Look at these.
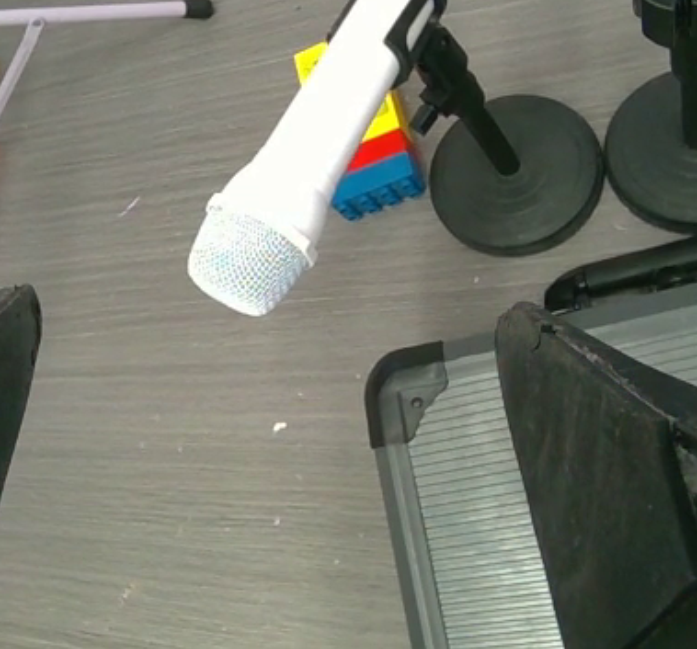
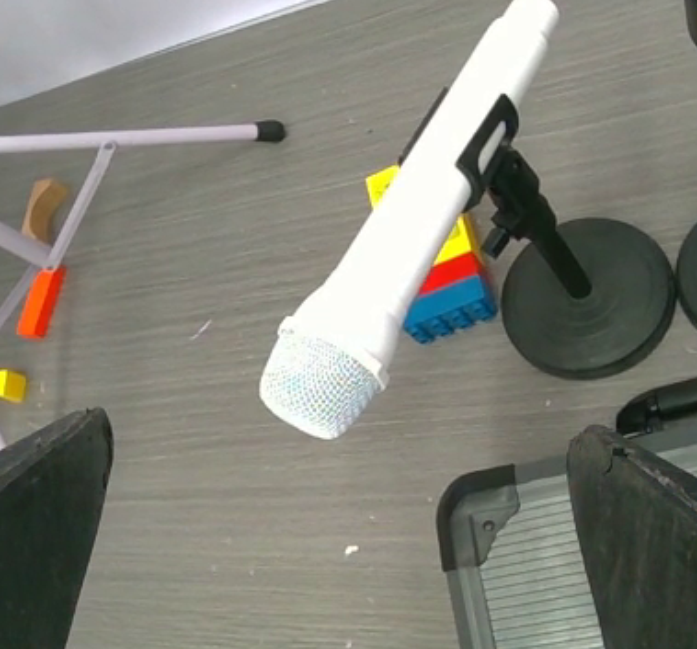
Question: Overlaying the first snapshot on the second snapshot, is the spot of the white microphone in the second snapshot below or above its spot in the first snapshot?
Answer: below

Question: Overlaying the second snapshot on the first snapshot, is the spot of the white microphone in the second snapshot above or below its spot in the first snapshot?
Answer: below

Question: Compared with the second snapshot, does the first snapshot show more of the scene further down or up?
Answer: down

